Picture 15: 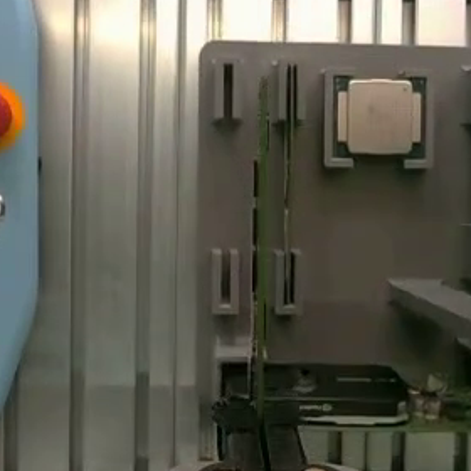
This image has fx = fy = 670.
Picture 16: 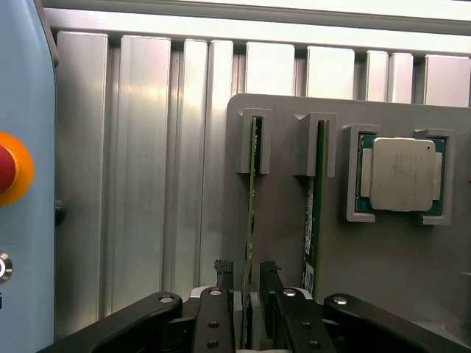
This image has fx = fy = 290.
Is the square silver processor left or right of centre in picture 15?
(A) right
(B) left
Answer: (A)
